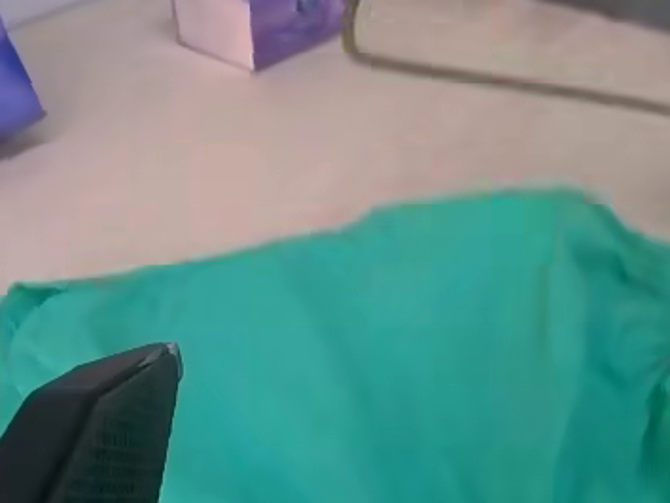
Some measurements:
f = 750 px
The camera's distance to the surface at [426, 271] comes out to 35.0 centimetres.
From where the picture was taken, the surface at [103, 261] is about 37.9 centimetres away.
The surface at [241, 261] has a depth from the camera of 35.9 centimetres.
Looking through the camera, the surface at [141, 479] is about 8.8 centimetres away.
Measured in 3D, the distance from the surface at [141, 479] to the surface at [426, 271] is 27.0 centimetres.
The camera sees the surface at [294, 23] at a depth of 58.9 centimetres.
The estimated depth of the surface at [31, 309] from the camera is 34.3 centimetres.
